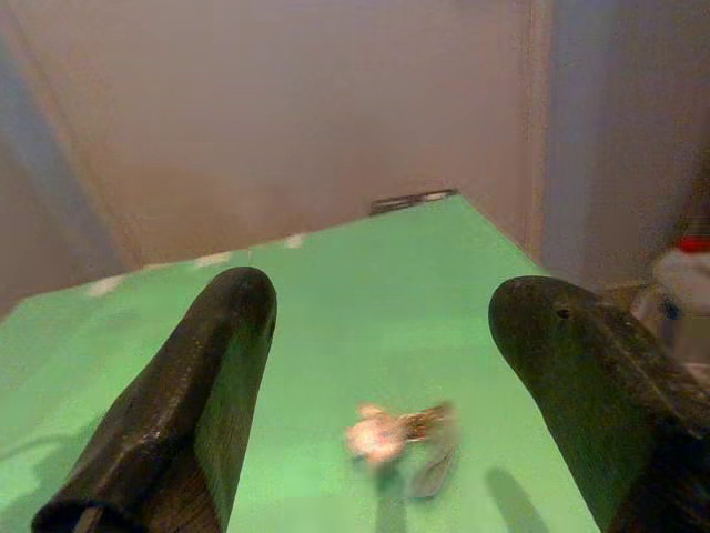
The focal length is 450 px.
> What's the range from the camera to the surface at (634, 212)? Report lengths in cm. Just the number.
93.4
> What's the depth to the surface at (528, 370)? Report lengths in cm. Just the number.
9.1
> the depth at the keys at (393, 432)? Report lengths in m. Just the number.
0.283
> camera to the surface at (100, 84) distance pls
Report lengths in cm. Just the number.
84.8
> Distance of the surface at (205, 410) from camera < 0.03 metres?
no
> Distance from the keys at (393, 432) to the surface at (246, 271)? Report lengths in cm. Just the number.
21.8
